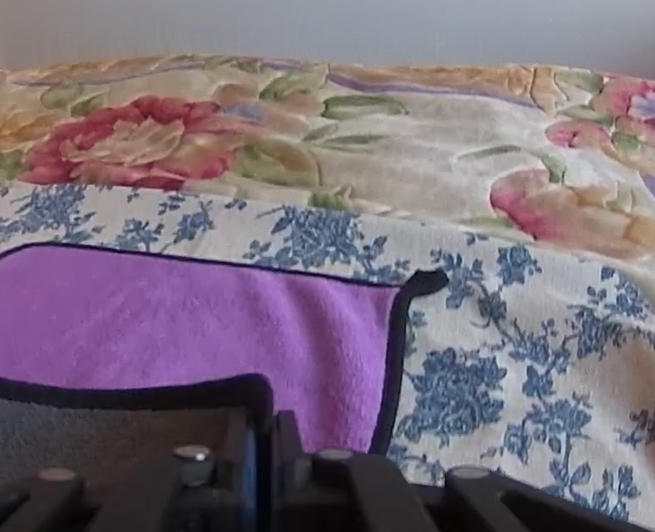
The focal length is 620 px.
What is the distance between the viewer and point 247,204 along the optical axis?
1.349 ft

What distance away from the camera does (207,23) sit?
4.749 feet

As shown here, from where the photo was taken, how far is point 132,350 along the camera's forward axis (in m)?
0.282

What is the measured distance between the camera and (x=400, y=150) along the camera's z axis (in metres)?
0.561

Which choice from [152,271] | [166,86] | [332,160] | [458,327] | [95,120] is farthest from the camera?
[166,86]

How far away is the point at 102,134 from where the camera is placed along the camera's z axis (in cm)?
61.5

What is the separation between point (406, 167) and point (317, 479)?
439 millimetres

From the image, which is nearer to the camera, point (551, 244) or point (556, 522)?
point (556, 522)

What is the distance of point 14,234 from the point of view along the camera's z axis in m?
0.398

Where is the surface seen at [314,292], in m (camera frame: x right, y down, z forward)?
(-0.007, 0.013, 0.325)

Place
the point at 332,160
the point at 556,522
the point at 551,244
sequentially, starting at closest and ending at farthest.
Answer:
1. the point at 556,522
2. the point at 551,244
3. the point at 332,160

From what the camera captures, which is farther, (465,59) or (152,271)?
(465,59)

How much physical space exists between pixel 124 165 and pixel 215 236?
0.708 feet

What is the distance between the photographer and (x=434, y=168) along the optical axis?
0.515m

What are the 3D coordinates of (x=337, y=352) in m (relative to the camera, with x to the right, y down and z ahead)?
(0.005, 0.039, 0.280)

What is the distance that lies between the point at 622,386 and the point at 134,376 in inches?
8.85

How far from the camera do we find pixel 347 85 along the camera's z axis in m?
0.691

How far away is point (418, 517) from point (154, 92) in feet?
2.328

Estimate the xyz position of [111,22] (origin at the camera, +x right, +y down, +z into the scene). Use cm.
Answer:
(-56.2, -65.4, 149.6)

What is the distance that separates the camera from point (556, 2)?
4.026 feet

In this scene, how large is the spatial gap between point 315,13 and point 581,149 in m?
0.981

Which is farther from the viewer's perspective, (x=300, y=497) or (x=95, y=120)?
(x=95, y=120)

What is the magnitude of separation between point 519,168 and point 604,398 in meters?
0.293
